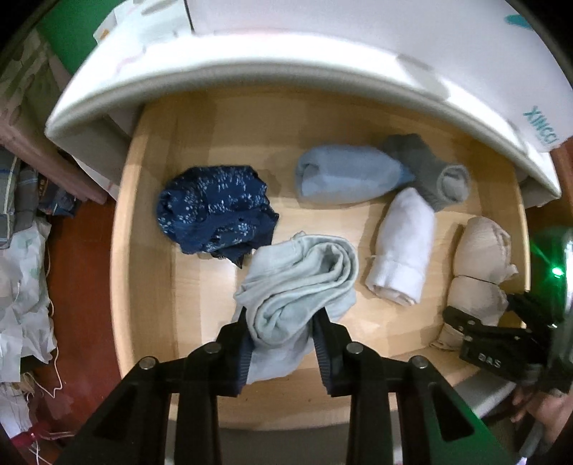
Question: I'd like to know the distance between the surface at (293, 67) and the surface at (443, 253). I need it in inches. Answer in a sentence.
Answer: The straight-line distance between the surface at (293, 67) and the surface at (443, 253) is 9.5 inches.

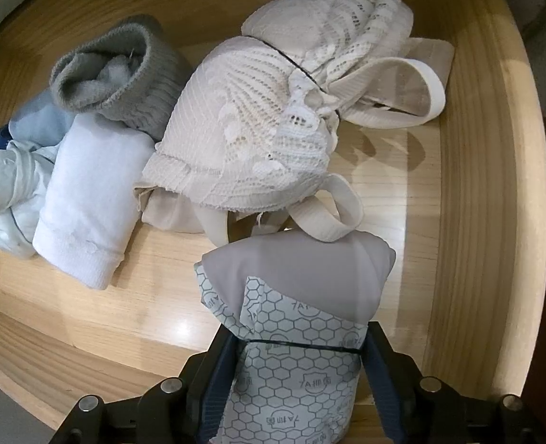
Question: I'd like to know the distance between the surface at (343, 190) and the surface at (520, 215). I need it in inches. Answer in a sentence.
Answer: The straight-line distance between the surface at (343, 190) and the surface at (520, 215) is 2.5 inches.

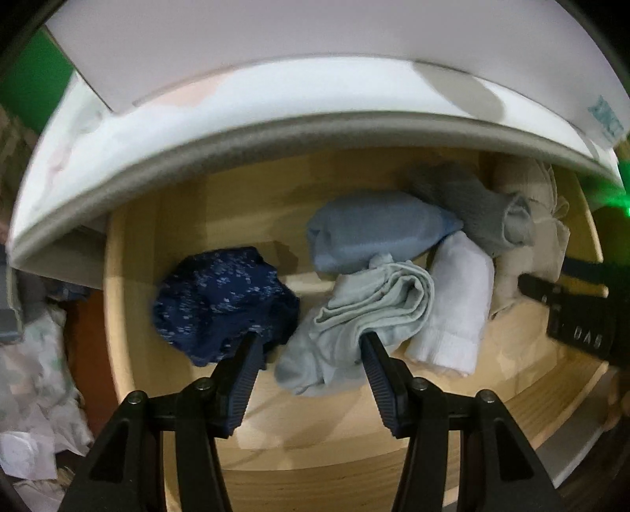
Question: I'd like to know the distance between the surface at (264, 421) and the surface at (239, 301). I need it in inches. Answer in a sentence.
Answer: The straight-line distance between the surface at (264, 421) and the surface at (239, 301) is 3.8 inches.

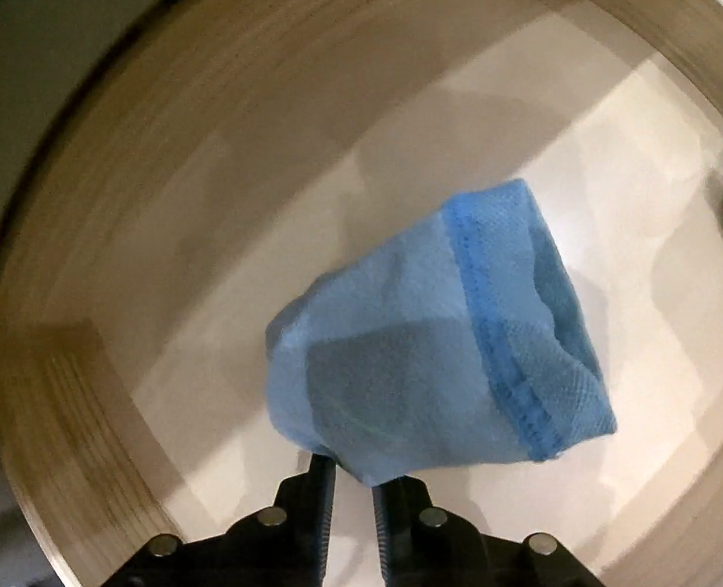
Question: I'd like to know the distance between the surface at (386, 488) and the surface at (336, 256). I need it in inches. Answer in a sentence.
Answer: The straight-line distance between the surface at (386, 488) and the surface at (336, 256) is 3.6 inches.

